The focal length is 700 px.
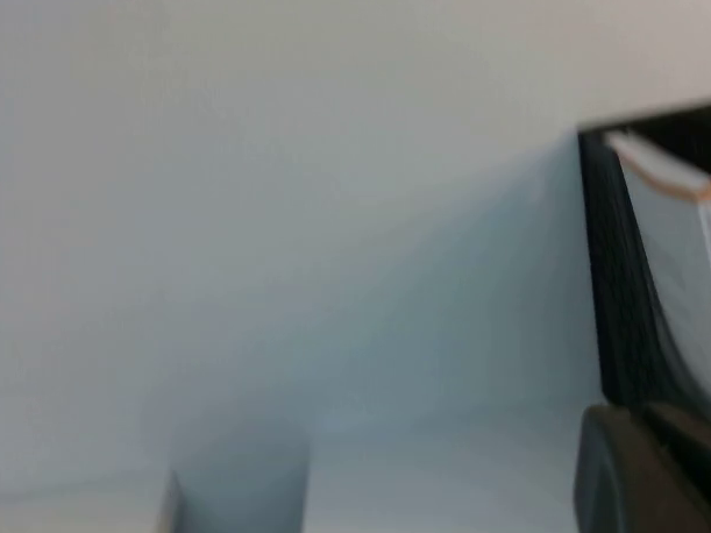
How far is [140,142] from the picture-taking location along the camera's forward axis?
58.5cm

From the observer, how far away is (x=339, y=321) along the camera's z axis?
646 mm

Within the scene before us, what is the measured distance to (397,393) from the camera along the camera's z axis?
0.674 metres

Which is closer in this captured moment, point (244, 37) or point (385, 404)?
point (244, 37)

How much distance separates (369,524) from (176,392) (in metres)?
0.219

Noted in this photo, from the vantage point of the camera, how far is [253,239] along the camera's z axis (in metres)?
0.616

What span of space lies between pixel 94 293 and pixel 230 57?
238 mm

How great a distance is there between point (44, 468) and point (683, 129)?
2.111 feet

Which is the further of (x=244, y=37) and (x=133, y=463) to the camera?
(x=133, y=463)

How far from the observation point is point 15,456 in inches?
26.24

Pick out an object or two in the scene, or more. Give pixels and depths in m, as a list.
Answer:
- stand (614, 278): 0.583 m

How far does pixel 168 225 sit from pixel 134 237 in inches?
1.24

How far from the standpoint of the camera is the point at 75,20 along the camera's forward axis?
557 millimetres

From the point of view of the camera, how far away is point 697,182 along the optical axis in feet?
1.252

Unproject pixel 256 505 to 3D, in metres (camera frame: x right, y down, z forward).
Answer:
(-0.099, 0.240, 0.705)

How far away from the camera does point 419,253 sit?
628mm

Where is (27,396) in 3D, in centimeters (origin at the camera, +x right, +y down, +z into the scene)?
(-30.1, 11.9, 64.8)
